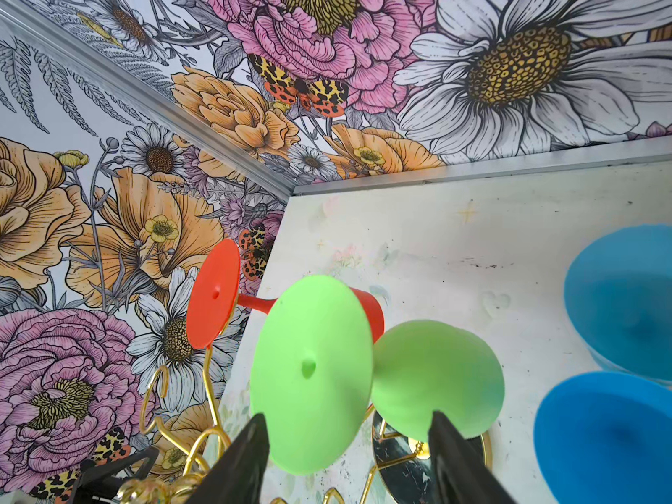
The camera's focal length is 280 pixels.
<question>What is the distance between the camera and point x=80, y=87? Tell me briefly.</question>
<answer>Somewhere near 0.569 m.</answer>
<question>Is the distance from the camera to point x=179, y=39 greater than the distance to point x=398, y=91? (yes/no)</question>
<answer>Yes.</answer>
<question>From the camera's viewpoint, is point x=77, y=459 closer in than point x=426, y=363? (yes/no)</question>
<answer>No.</answer>
